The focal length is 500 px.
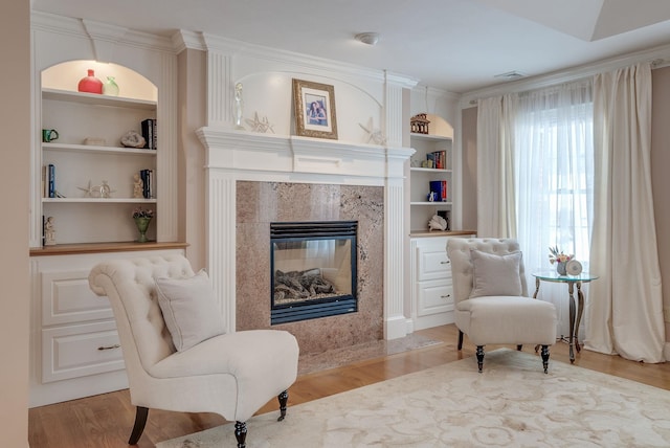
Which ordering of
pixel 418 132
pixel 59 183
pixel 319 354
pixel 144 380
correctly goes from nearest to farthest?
pixel 144 380 < pixel 59 183 < pixel 319 354 < pixel 418 132

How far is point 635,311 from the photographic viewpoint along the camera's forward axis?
405 cm

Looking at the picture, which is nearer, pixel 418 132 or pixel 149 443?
pixel 149 443

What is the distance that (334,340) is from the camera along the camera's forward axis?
4.35m

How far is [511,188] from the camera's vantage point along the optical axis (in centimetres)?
504

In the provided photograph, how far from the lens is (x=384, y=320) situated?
4664mm

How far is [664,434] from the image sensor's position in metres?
2.62

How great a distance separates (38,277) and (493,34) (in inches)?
137

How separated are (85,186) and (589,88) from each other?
14.0 feet

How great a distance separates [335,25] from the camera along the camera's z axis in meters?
3.47

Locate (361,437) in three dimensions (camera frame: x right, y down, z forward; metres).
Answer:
(0.14, 1.12, 2.61)

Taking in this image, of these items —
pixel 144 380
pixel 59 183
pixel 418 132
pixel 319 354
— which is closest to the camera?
pixel 144 380

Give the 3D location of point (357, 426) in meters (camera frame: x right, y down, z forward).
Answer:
(0.12, 1.12, 2.74)

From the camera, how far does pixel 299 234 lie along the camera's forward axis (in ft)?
13.7

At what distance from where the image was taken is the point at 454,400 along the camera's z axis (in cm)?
310

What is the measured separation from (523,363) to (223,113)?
3.00 m

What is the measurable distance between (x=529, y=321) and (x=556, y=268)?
3.36 ft

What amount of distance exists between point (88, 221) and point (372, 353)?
8.04 feet

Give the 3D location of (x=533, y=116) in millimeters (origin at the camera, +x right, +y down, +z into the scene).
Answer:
(1938, -1048, 4863)

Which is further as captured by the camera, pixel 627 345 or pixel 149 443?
pixel 627 345

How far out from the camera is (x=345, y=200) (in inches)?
173

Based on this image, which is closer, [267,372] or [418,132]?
[267,372]

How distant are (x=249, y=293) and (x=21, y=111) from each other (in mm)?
2137
